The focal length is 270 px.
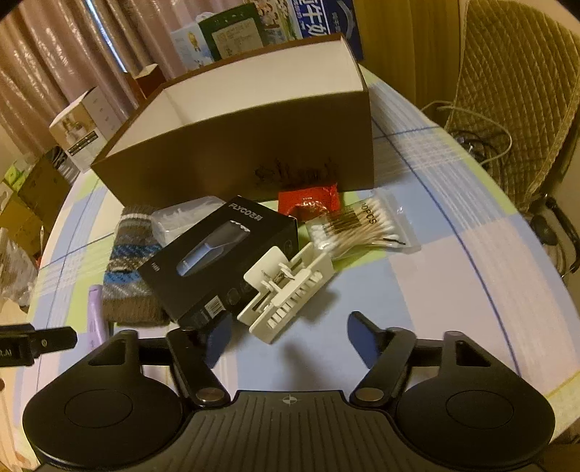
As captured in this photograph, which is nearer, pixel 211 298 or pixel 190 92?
pixel 211 298

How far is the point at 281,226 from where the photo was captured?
226 mm

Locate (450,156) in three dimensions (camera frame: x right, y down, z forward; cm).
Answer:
(20.1, -11.9, 28.1)

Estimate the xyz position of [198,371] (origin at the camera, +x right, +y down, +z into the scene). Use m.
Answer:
(-0.026, 0.034, 0.068)

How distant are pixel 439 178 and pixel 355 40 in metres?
0.42

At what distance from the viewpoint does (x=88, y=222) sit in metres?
0.42

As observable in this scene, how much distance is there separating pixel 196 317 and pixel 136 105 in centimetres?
152.3

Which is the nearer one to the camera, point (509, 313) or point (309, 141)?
point (509, 313)

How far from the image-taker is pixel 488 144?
2.006 ft

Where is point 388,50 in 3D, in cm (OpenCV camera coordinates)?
(28.7, -58.2, 59.0)

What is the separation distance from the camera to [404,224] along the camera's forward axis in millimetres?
237

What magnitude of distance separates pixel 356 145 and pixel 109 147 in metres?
0.33

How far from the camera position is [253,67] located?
0.38 m

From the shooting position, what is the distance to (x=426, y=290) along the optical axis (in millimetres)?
204

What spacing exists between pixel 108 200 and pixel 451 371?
565mm

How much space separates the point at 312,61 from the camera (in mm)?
359

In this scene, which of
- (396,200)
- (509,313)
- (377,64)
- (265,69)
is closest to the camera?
(509,313)

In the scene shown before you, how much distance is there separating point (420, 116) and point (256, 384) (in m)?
0.40

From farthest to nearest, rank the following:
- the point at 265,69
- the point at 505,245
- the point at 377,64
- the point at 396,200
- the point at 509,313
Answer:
the point at 377,64, the point at 265,69, the point at 396,200, the point at 505,245, the point at 509,313

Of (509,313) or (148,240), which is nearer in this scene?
(509,313)

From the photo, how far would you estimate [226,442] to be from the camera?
4.2 centimetres

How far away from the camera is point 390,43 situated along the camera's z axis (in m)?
0.57

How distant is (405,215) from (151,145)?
0.27 metres
